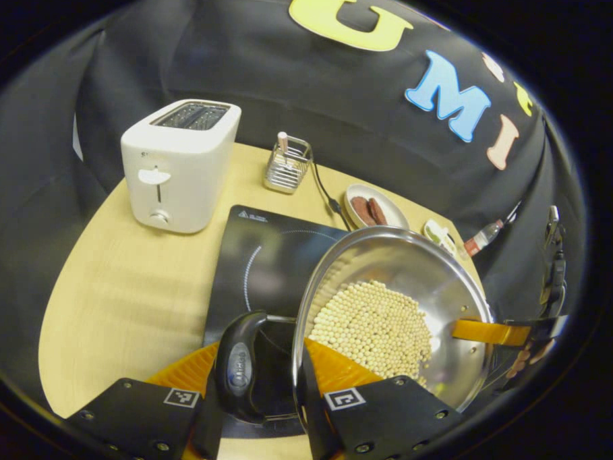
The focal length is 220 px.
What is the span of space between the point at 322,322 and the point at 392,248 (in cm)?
11.9

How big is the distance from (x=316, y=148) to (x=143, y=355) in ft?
2.189

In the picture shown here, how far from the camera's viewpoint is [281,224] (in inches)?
12.56

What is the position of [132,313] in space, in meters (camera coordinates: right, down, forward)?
(-0.204, 0.116, 0.177)

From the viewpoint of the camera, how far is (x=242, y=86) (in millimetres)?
410

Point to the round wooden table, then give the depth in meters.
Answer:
[131, 295], 0.192 meters

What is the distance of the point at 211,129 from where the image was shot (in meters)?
0.218

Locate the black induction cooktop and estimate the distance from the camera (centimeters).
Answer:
(266, 262), 26.2 centimeters

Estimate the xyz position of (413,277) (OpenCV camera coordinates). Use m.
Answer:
(0.140, 0.066, 0.247)

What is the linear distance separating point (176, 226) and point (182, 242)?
0.031m

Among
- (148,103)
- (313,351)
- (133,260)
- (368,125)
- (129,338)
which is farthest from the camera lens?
(368,125)

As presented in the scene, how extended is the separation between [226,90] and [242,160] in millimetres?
226

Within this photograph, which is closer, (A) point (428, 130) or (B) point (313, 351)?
(B) point (313, 351)

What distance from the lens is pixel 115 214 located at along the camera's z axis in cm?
24.9

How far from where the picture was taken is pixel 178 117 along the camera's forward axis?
22.9cm

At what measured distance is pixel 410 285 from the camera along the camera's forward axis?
249 millimetres

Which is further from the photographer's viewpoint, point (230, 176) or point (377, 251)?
point (230, 176)

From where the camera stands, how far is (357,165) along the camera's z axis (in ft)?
2.200

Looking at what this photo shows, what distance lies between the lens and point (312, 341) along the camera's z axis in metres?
0.123
